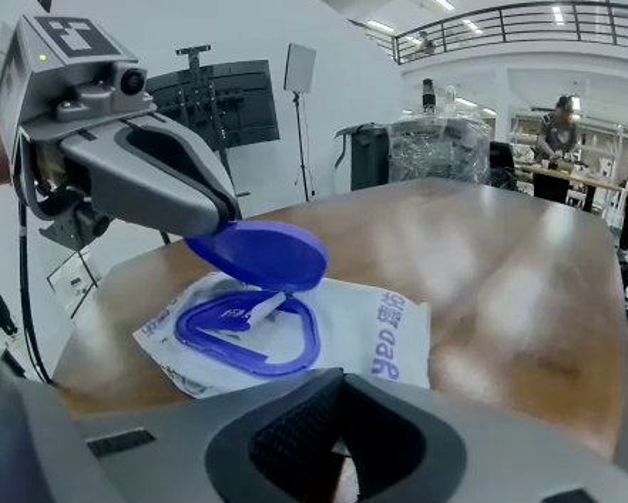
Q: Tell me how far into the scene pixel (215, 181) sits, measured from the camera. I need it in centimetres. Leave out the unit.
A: 12.5
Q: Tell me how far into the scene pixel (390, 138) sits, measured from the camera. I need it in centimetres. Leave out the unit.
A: 118.8
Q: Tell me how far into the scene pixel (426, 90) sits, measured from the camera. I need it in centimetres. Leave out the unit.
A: 111.9
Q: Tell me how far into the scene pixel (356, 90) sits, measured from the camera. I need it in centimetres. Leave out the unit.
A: 217.7
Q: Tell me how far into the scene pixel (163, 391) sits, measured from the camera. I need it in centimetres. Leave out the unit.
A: 11.8
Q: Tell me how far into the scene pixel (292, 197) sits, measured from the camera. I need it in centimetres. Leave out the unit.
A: 222.0
